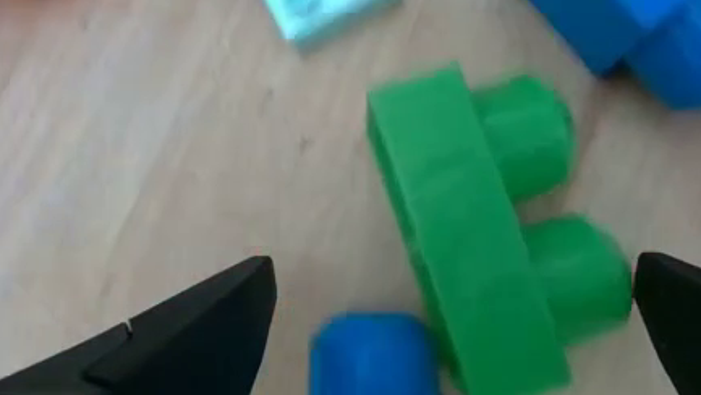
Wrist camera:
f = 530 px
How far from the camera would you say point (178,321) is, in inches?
The depth is 3 inches.

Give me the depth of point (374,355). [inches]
Somewhere near 4 inches.

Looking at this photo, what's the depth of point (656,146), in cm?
It's about 13 centimeters away.

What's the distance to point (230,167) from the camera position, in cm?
14 centimeters from the camera.

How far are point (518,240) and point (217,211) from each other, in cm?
Just about 8 centimeters.

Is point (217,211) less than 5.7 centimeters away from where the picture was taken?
nope

